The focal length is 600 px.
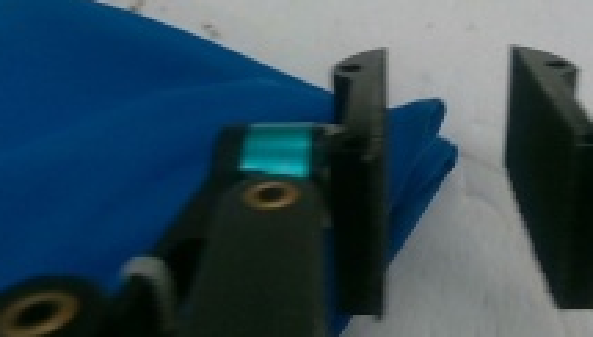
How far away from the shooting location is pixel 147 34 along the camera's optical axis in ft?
0.632

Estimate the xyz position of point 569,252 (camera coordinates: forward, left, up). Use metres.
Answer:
(0.083, -0.039, -0.012)

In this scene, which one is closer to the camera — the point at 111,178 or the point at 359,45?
the point at 111,178

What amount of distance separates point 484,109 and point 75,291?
12.3 cm

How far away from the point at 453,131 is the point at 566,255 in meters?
0.078

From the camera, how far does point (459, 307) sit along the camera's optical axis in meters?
0.139

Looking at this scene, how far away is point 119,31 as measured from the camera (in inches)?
7.75

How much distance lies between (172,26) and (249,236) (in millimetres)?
150

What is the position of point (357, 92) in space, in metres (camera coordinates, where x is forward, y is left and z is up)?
(0.094, -0.010, 0.012)

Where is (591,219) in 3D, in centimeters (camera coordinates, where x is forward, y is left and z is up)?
(8.0, -4.1, -0.7)

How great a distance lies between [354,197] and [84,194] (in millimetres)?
97

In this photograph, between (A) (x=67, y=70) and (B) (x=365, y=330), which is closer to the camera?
(B) (x=365, y=330)

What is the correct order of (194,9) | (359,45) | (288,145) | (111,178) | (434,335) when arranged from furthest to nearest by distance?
(194,9), (359,45), (111,178), (434,335), (288,145)

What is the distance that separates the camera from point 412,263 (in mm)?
147

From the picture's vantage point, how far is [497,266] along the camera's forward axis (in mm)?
140

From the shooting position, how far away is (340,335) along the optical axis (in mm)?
144

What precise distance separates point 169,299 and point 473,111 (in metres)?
0.112

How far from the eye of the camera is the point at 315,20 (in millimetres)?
189

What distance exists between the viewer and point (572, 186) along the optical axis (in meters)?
0.079

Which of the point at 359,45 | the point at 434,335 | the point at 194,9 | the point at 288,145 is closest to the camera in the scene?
the point at 288,145

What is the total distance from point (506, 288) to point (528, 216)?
0.044 metres

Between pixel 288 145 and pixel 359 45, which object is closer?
pixel 288 145

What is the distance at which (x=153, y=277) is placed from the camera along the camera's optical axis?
0.069 m
